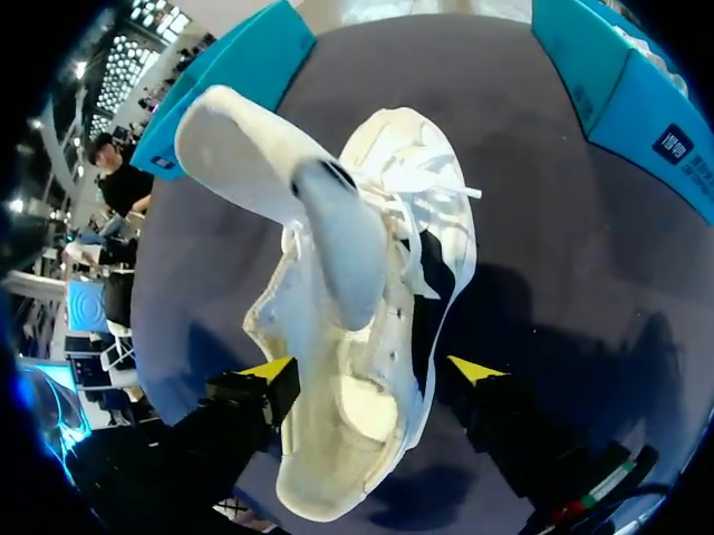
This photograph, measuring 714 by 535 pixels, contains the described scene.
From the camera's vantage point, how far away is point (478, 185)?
0.175 m

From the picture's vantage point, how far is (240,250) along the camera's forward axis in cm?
25.4

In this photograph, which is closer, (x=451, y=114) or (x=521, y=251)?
(x=521, y=251)

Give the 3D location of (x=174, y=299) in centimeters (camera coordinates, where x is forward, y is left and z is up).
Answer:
(31.2, 35.8, -4.6)

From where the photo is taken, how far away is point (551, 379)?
0.138 m

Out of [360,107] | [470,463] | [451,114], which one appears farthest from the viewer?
[360,107]

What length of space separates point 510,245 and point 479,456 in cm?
18.7

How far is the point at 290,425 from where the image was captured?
4.31 inches

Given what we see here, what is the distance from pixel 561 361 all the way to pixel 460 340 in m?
0.096

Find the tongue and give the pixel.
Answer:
[241, 139]

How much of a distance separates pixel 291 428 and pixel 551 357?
0.644ft

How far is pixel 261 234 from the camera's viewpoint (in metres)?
0.244

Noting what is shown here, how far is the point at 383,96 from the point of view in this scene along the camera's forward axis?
21.5cm

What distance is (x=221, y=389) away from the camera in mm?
63

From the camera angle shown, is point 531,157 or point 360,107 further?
point 360,107

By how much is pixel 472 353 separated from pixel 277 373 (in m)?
0.143

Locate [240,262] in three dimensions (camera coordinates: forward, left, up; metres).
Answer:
(0.251, 0.159, 0.014)

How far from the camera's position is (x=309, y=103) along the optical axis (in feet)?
0.821
